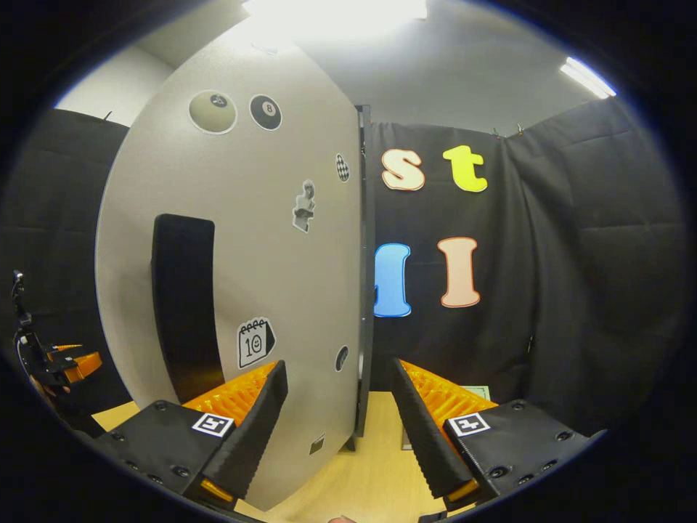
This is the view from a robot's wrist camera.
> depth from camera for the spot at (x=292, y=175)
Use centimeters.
Its depth is about 20.5 cm.
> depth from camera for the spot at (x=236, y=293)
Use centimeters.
Its depth is about 14.6 cm.
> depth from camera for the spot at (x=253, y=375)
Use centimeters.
Its depth is about 11.3 cm.
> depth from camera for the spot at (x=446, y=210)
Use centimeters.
Its depth is about 78.1 cm.
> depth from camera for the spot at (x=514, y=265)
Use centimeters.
Its depth is about 70.5 cm.
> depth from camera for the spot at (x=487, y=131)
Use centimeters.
Its depth is about 83.9 cm.
